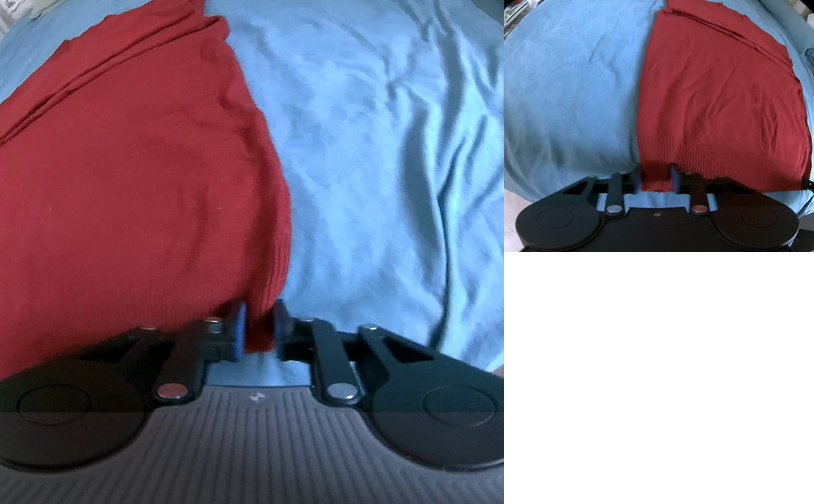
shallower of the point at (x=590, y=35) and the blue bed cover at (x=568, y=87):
the blue bed cover at (x=568, y=87)
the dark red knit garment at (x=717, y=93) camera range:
7.2 inches
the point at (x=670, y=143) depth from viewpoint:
6.1 inches
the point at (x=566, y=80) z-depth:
6.4 inches
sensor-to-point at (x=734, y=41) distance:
9.2 inches
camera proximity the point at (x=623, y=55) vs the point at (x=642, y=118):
the point at (x=642, y=118)
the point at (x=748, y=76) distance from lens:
8.2 inches
